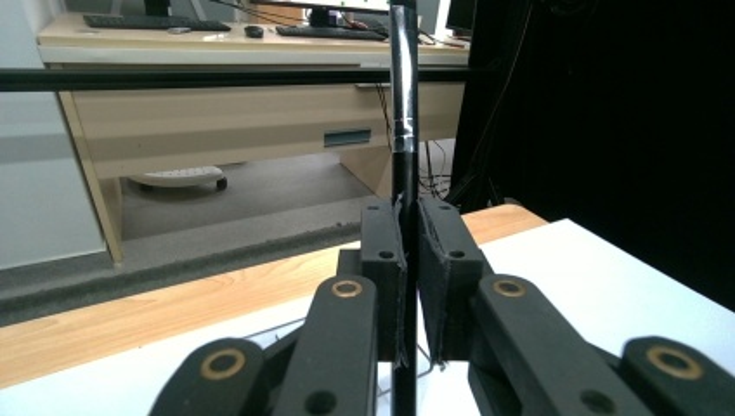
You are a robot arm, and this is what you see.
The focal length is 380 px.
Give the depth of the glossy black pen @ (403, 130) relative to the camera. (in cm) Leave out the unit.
10.5
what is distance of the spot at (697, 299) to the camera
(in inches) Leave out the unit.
17.9
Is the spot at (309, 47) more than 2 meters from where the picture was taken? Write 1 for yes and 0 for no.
0
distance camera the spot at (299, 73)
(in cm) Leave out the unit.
100.3
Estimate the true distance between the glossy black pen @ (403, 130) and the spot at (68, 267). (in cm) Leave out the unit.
153.3
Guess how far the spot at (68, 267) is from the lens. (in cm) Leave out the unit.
124.1
